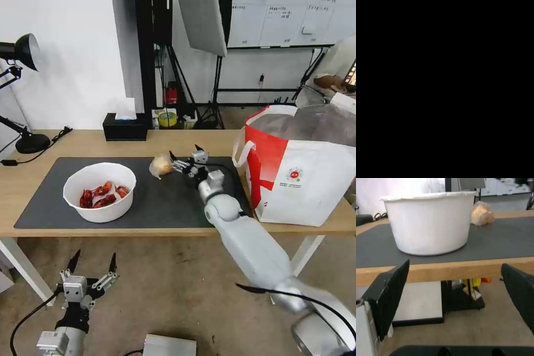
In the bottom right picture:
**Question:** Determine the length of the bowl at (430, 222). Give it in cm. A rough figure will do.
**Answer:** 19 cm

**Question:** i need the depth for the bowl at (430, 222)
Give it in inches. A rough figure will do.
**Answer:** 9 in

